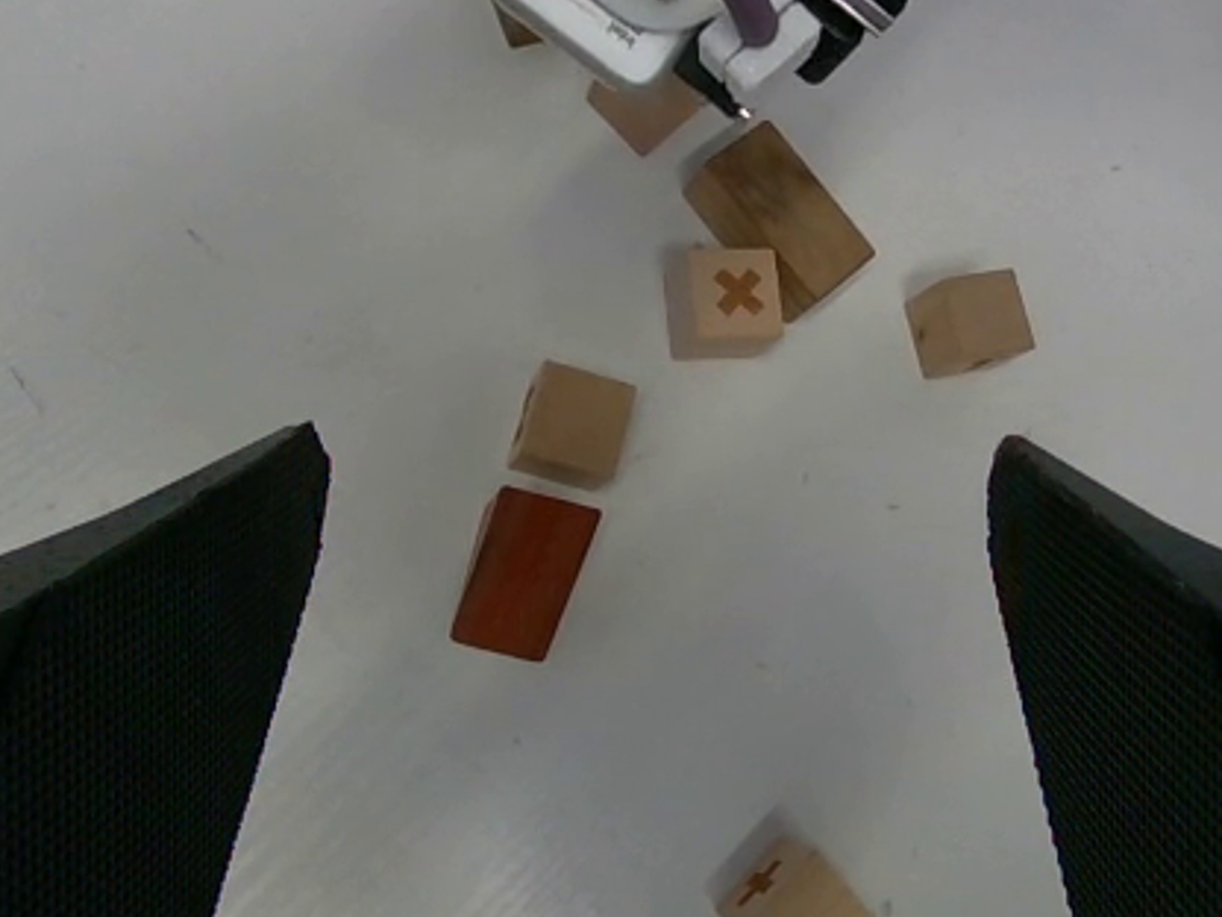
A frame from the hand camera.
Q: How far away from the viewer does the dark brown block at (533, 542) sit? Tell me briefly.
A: The estimated depth of the dark brown block at (533, 542) from the camera is 0.332 m.
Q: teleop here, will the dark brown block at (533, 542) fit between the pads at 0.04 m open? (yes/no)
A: yes
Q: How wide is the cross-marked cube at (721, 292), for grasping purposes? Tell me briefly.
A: The span of the cross-marked cube at (721, 292) from edge to edge is 0.037 m.
